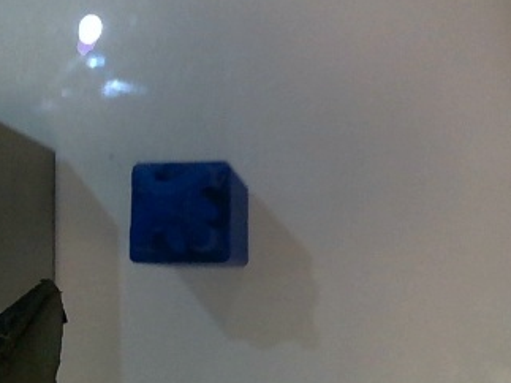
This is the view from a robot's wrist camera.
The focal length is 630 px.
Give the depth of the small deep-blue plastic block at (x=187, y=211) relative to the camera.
27.8 centimetres.

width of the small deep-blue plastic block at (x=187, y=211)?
4.4 centimetres.

